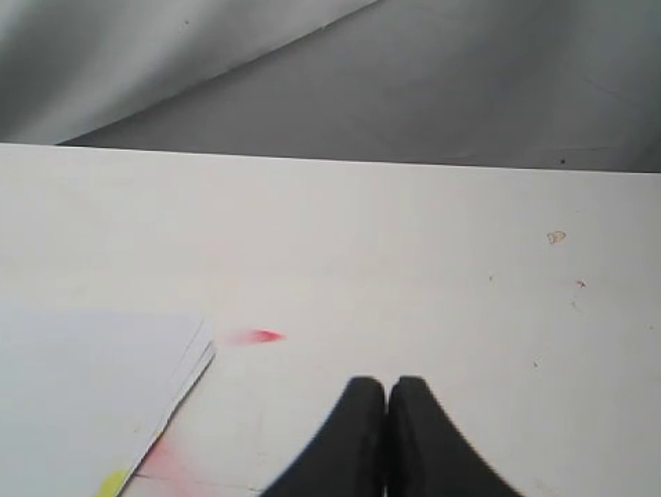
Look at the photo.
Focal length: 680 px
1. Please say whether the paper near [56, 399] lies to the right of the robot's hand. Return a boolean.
false
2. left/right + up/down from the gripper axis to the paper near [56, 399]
left 188 millimeters; down 138 millimeters
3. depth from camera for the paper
406 millimeters
